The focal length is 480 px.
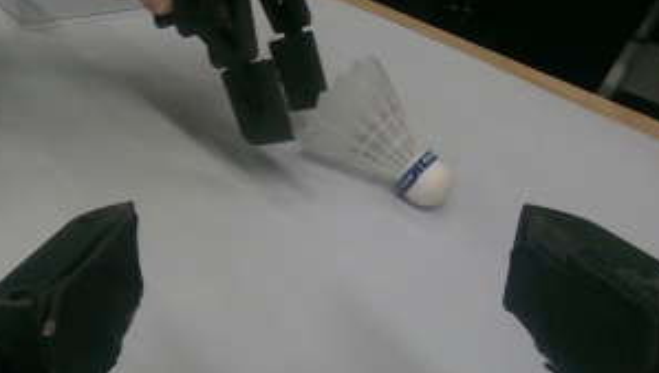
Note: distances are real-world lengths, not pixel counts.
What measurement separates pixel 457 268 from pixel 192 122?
0.170 meters

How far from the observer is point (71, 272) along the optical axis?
6.7cm

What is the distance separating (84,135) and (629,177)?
0.338 metres

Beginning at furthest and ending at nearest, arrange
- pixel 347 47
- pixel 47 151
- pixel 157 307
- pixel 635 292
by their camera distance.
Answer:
pixel 347 47
pixel 47 151
pixel 157 307
pixel 635 292

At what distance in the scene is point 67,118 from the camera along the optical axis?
0.263 m

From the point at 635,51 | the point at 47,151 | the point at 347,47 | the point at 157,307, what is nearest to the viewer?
the point at 157,307

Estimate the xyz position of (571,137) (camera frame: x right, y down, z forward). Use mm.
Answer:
(170, -34, 361)

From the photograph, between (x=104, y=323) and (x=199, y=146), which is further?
(x=199, y=146)

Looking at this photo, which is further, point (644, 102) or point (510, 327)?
point (644, 102)

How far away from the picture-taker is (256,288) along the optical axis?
0.646 feet

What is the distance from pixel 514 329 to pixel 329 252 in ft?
0.277

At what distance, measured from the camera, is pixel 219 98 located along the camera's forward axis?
31.3cm

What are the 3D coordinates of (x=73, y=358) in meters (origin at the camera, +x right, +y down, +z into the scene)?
(-0.038, 0.025, 0.066)

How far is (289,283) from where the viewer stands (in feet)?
0.666

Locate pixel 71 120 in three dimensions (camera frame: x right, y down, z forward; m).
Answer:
(-0.149, -0.039, 0.263)

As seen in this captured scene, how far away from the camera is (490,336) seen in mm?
203

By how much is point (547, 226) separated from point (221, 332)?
12.9cm

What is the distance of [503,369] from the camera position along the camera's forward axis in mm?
192

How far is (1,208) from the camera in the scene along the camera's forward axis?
0.200 m

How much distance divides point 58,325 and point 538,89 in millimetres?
423

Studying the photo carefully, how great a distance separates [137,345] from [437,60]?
13.86 inches

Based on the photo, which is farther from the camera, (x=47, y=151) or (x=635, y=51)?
(x=635, y=51)

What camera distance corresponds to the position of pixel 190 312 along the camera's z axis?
0.590 feet
